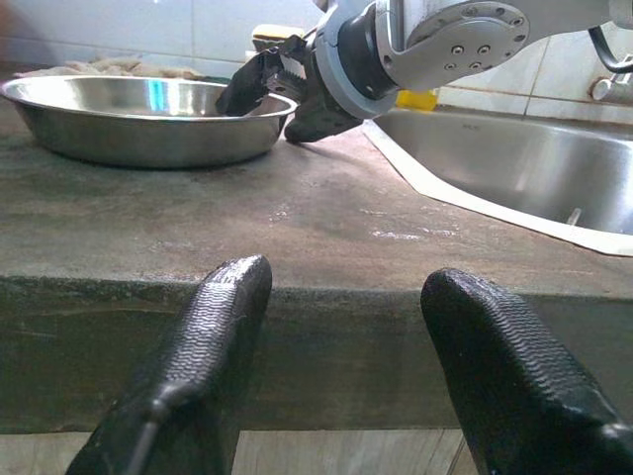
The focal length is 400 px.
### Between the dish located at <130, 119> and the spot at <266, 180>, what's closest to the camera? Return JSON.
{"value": "dish located at <130, 119>"}

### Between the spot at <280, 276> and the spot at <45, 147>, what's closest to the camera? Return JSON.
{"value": "spot at <280, 276>"}

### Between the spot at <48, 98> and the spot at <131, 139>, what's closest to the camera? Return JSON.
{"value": "spot at <131, 139>"}

